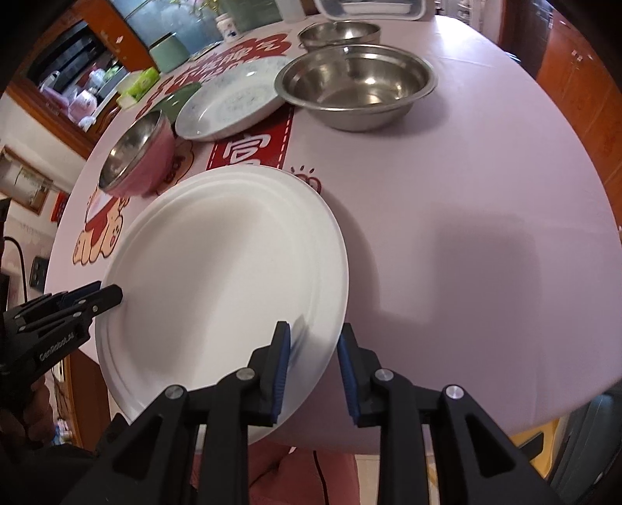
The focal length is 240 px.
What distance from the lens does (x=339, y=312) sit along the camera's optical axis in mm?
118

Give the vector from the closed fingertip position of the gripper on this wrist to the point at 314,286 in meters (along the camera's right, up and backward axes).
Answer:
(0.000, 0.026, -0.001)

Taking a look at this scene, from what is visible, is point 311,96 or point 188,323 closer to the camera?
point 188,323

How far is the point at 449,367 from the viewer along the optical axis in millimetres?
127

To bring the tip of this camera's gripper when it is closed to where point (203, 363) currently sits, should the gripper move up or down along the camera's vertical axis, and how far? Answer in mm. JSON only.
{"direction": "down", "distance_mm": 30}

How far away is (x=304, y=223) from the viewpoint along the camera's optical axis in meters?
0.147

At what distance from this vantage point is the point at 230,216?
0.176 m

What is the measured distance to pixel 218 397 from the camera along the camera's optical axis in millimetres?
62

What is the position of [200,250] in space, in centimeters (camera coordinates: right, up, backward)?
(-8.9, 1.4, -17.6)

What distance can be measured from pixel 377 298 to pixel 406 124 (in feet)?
0.556

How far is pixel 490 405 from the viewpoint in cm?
11.0

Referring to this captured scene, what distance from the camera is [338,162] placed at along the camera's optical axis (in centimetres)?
18.9

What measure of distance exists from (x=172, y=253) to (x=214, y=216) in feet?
0.164

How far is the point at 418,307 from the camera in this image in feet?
0.471

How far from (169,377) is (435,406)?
0.571 feet

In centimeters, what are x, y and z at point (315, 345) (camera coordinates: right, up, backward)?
(0.2, -3.8, -11.3)

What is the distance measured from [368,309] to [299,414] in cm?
8.7

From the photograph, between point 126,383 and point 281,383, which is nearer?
point 281,383

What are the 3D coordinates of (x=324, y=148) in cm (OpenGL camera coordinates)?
(1.2, 10.8, -19.6)

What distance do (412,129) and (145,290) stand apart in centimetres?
28.8

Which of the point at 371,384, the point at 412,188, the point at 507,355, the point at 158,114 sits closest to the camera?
the point at 371,384

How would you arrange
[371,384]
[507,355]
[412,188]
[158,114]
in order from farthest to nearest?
[158,114] → [412,188] → [507,355] → [371,384]

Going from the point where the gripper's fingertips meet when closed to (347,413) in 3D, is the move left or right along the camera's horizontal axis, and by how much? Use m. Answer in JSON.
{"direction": "right", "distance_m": 0.022}

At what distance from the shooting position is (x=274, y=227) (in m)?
0.162

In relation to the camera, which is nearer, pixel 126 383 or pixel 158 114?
pixel 126 383

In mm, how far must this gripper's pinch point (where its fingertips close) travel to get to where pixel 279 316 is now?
26

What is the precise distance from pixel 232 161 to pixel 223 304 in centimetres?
15.3
